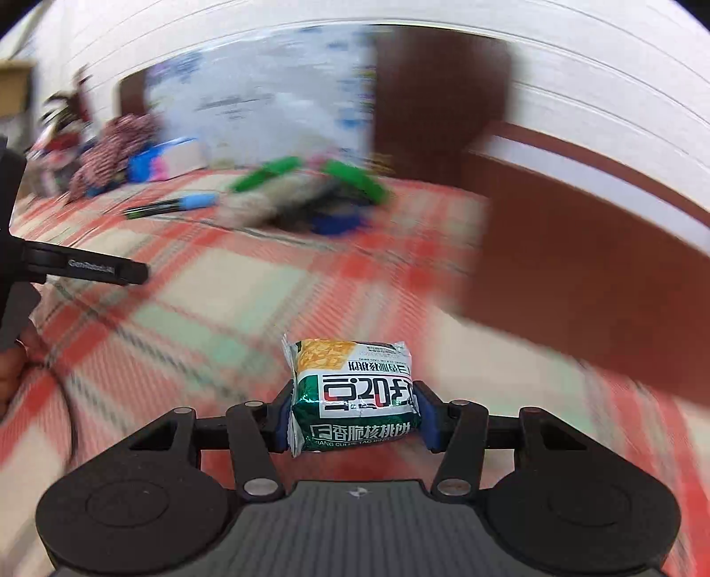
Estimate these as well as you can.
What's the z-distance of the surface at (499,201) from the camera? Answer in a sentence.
Measured from the camera, the surface at (499,201) is 0.157 m away.

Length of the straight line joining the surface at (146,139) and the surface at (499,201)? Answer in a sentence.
The straight-line distance between the surface at (146,139) and the surface at (499,201) is 0.649 m.

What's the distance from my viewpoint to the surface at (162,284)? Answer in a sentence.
Looking through the camera, the surface at (162,284) is about 0.225 m away.

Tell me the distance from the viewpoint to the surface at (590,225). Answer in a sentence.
The surface at (590,225) sits 0.135 m from the camera.

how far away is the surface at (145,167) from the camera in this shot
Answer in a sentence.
Measured from the camera, the surface at (145,167) is 0.458 m away.

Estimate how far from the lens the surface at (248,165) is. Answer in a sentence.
The surface at (248,165) appears at a camera distance of 0.510 m.

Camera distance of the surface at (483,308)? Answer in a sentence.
From the lens, the surface at (483,308) is about 0.204 m away.

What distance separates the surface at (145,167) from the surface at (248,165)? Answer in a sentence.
A string stretched from the surface at (145,167) to the surface at (248,165) would measure 0.199 m.

